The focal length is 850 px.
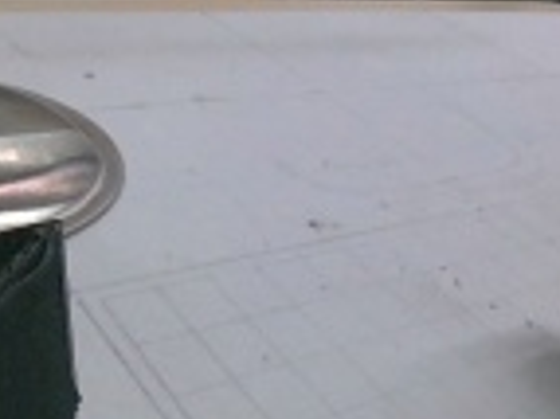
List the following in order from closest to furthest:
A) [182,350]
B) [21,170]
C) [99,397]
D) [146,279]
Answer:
[99,397]
[182,350]
[146,279]
[21,170]

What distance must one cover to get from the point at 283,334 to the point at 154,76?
8.33 inches

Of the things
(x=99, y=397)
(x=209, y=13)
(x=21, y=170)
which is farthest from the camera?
(x=209, y=13)

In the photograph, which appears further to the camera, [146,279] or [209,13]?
[209,13]

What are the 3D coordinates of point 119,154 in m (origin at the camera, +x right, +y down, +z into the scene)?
(-0.066, -0.022, 0.351)

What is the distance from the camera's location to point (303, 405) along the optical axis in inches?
9.51

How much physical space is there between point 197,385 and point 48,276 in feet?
0.503

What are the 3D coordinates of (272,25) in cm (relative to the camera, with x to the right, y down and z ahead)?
(-0.5, -11.9, 55.6)

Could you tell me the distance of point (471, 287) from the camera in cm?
31.8

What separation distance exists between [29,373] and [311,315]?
199mm

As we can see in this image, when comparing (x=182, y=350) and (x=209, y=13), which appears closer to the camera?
(x=182, y=350)

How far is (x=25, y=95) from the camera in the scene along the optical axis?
14.93 inches

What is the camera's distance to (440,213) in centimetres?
36.6

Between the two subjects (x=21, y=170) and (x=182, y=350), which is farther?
(x=21, y=170)

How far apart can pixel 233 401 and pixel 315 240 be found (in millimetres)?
99

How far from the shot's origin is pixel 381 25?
0.608m

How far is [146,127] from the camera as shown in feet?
1.263

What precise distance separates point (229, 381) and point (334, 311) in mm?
56

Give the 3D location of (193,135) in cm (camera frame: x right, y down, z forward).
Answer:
(-3.9, -3.3, 38.7)

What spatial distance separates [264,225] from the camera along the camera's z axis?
0.328 meters

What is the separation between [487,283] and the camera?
0.322 metres

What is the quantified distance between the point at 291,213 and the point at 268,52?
187 mm

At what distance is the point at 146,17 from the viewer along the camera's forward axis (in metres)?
0.516
